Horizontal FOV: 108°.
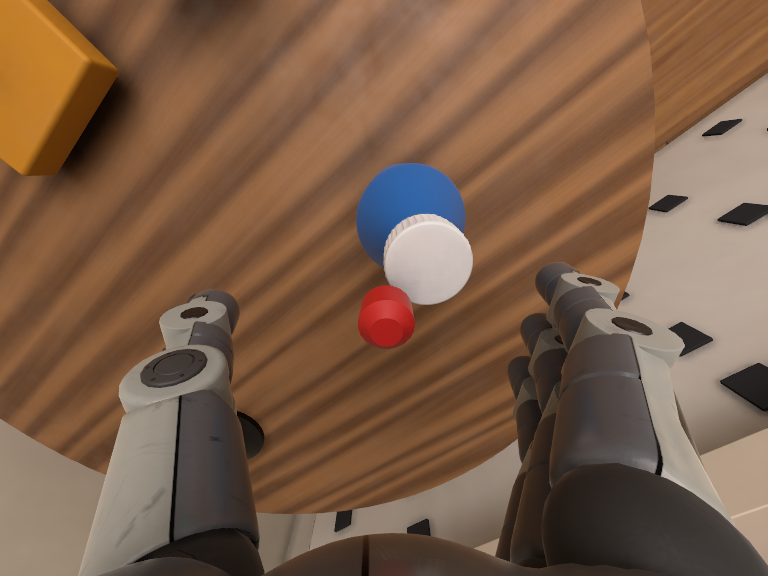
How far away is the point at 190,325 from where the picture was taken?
117 millimetres

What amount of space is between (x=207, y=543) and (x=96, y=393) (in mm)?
549

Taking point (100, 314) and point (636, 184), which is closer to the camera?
point (636, 184)

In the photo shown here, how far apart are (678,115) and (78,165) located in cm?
150.1

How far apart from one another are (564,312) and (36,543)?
127.9 cm

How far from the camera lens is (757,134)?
28.65 inches

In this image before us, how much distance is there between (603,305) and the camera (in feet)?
0.311

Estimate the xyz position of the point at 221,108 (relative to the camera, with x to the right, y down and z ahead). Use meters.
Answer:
(-0.156, -0.173, 0.267)

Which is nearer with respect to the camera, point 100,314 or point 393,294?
point 393,294

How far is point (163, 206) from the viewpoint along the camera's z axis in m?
0.305

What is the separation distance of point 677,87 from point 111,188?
146.2 cm

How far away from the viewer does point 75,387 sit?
1.348ft

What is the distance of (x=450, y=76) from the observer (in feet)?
0.840

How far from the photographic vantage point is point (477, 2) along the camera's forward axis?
0.771 feet

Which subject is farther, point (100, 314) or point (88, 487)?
point (88, 487)

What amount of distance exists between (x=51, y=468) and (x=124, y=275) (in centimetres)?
93.5

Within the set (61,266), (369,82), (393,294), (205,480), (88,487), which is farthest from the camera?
(88,487)

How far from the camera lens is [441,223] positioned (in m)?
0.093

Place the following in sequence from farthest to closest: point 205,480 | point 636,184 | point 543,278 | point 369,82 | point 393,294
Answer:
1. point 636,184
2. point 369,82
3. point 543,278
4. point 393,294
5. point 205,480

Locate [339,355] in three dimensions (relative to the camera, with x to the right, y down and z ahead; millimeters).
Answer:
(-62, 94, 385)

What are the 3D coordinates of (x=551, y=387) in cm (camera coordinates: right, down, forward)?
(6.5, 3.8, 10.7)

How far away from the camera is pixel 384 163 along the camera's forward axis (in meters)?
0.286

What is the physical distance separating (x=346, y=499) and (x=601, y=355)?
23.66 inches
